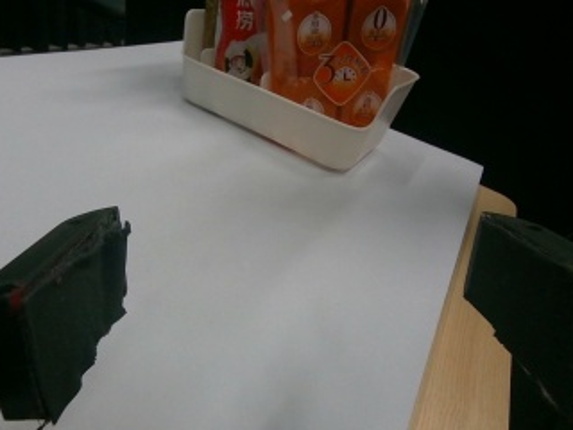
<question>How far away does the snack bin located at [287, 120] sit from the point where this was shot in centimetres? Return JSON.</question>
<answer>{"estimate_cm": 38.0}</answer>
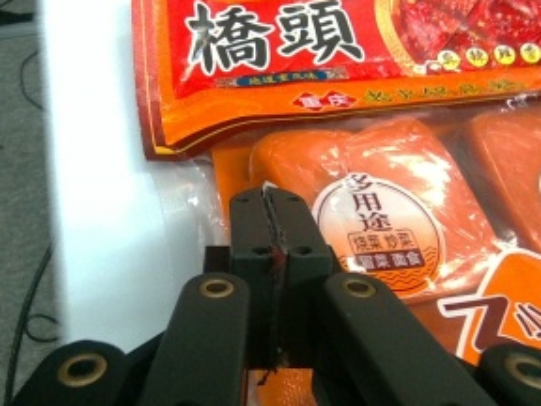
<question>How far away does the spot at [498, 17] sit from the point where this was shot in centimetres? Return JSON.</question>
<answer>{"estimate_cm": 16.7}</answer>
